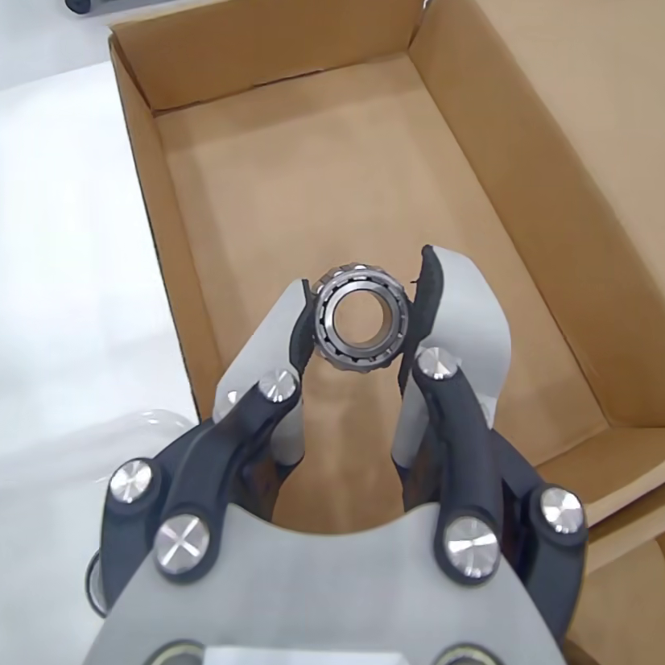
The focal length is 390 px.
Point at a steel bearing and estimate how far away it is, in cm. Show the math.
Position in the image: (361, 357)
Edges: (361, 264), (361, 371)
Apparent size = 371 - 264 = 107 px
Actual size ~ 3.4 cm
Depth = focal length * actual size / apparent size = 390 * 3.4 / 107 = 12.4 cm
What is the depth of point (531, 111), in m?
0.209
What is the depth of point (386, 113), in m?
0.274
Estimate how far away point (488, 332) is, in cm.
9.3
